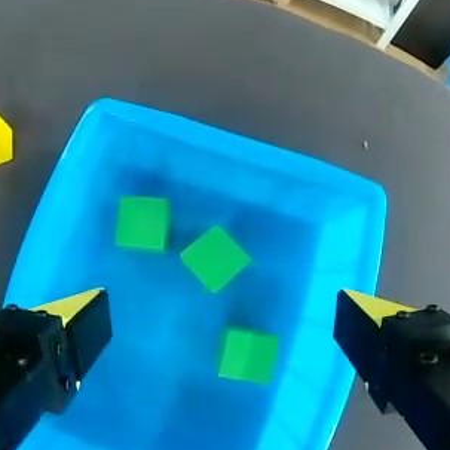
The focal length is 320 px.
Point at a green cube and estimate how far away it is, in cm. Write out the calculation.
Position in the image: (216, 257)
Edge pixels: (198, 239), (232, 278)
Apparent span = sqrt((232 - 198)^2 + (278 - 239)^2) = 52 px
Physical span: about 2.8 cm
Depth = focal length * physical span / apparent span = 320 * 2.8 / 52 = 17.2 cm
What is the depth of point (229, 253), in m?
0.170
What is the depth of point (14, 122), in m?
0.219
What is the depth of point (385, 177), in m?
0.240
